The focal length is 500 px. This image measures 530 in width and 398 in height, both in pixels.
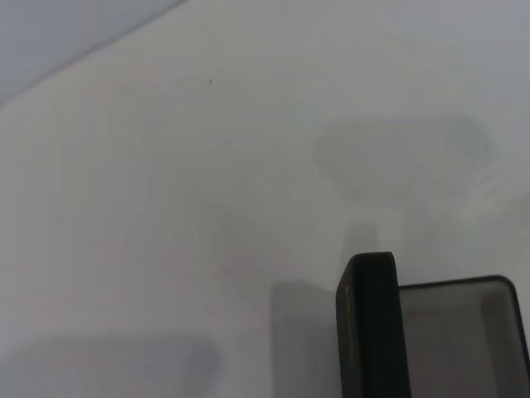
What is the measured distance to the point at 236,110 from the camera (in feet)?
1.085

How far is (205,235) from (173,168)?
0.050 m

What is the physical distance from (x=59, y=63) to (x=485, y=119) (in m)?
0.286

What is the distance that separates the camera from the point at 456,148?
0.319 metres

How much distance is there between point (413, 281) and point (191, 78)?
0.193 metres

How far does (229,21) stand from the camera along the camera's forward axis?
363mm

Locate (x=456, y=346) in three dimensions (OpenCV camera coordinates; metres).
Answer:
(0.101, 0.074, 0.260)

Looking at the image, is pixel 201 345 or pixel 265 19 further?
pixel 265 19

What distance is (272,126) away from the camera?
0.326 meters

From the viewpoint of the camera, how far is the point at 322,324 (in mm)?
271

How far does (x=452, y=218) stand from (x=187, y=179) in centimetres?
15.9

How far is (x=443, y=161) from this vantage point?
314 mm

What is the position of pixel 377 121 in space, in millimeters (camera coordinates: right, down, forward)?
(77, -52, 327)

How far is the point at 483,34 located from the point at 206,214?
235 millimetres

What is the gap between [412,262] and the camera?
28.6 centimetres

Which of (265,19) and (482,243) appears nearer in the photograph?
(482,243)

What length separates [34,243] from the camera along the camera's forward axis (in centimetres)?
29.2

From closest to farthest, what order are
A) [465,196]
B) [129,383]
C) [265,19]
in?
[129,383] → [465,196] → [265,19]

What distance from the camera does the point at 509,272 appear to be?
0.284 meters

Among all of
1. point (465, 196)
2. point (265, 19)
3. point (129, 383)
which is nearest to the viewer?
point (129, 383)

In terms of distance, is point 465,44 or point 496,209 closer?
point 496,209

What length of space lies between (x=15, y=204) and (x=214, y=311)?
13.7 cm

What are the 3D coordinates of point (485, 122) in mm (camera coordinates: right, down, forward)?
(145, -51, 327)
